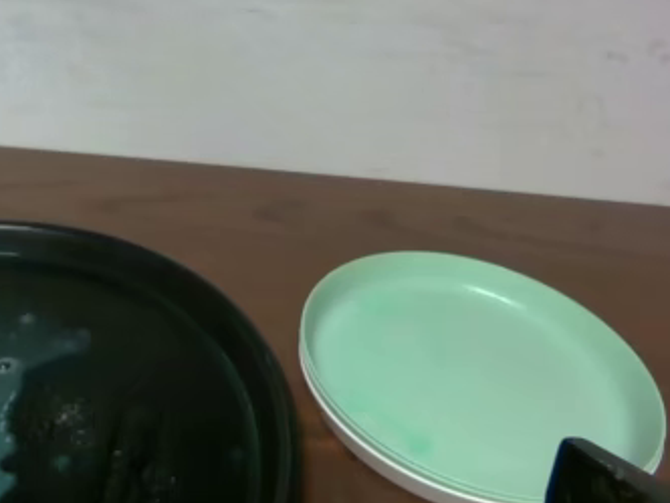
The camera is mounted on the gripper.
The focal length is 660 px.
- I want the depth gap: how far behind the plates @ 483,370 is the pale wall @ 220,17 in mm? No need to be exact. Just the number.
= 145
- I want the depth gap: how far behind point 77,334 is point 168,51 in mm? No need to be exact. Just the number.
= 192
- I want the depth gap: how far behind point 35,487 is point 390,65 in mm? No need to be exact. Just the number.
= 306
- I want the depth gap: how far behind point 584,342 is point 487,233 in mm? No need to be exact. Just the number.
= 149
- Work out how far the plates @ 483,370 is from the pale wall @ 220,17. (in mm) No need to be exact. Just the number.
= 351
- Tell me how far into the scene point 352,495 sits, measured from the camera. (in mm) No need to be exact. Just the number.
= 305
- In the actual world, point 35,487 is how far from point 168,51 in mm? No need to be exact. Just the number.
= 395
